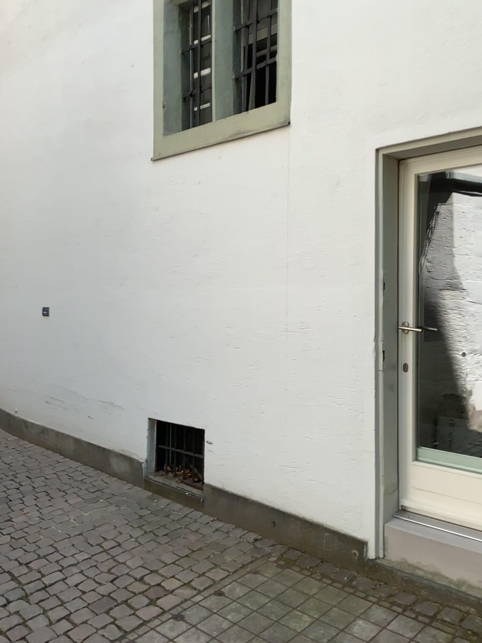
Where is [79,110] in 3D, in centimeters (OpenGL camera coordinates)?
(-134, 176, -492)

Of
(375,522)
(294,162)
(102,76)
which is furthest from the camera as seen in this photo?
(102,76)

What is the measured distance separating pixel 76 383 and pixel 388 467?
9.26 ft

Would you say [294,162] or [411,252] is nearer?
[411,252]

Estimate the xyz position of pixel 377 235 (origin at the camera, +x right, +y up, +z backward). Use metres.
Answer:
(0.70, 0.44, -3.01)

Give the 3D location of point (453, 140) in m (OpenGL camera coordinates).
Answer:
(0.97, 0.82, -2.67)

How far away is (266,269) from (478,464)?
1.53 metres

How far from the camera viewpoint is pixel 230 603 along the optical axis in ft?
9.12

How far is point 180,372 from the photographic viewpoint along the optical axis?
4.02 metres

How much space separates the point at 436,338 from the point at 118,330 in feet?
7.53

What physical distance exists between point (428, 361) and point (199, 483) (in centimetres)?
173

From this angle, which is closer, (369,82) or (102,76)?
(369,82)

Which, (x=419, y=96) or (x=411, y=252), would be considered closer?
(x=419, y=96)

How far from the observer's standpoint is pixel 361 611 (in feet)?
8.71

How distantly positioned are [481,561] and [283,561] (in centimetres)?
99

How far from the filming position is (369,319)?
2999mm

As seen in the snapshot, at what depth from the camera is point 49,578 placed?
10.2 feet

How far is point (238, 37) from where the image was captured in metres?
3.80

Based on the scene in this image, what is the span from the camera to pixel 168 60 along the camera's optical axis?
167 inches

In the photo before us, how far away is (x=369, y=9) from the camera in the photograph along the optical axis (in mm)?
2947

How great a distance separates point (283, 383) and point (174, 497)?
1.26m

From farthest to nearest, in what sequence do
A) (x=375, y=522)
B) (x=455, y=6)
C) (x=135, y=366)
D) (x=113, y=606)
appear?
(x=135, y=366) → (x=375, y=522) → (x=113, y=606) → (x=455, y=6)

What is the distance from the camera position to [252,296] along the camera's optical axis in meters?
3.55
